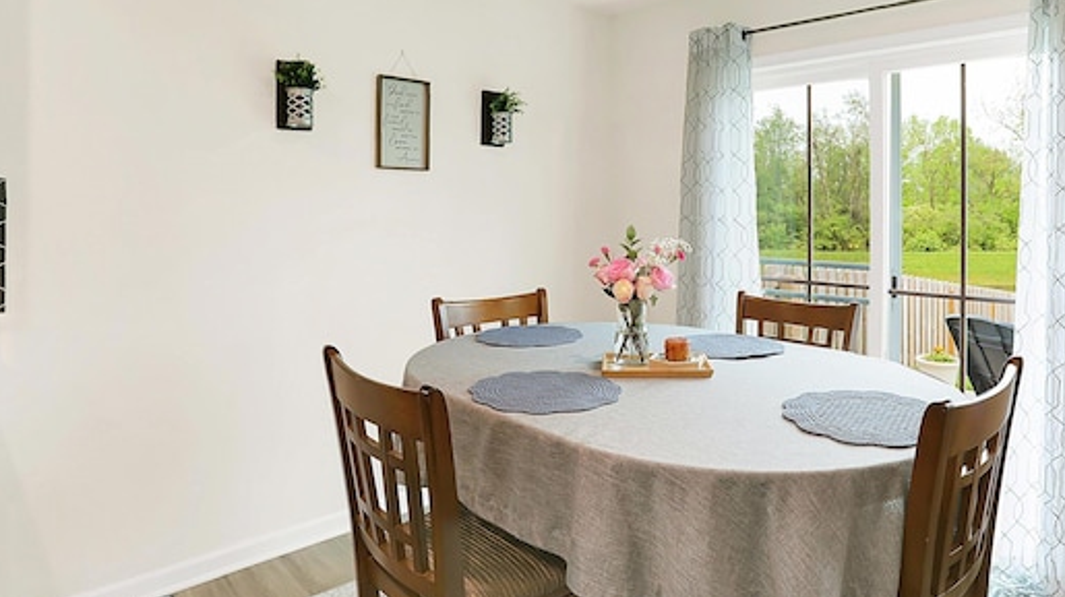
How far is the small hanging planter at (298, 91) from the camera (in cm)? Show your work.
Edge pixels: (298, 59), (298, 131)
True size ≈ 28.4 cm
Apparent size = 131 - 59 = 72 px
Focal length ≈ 710 px
Depth = focal length * true size / apparent size = 710 * 28.4 / 72 = 280.1 cm
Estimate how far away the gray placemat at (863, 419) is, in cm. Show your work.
Edge pixels: (780, 412), (922, 421)
True size ≈ 31.6 cm
Apparent size = sqrt((922 - 780)^2 + (421 - 412)^2) = 142 px
Depth = focal length * true size / apparent size = 710 * 31.6 / 142 = 158.0 cm
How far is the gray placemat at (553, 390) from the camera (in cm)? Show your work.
Edge pixels: (468, 392), (621, 392)
True size ≈ 38.6 cm
Apparent size = 621 - 468 = 153 px
Depth = focal length * true size / apparent size = 710 * 38.6 / 153 = 179.1 cm
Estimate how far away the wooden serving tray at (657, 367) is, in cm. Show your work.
Edge pixels: (600, 365), (713, 367)
True size ≈ 31.5 cm
Apparent size = sqrt((713 - 600)^2 + (367 - 365)^2) = 113 px
Depth = focal length * true size / apparent size = 710 * 31.5 / 113 = 197.9 cm
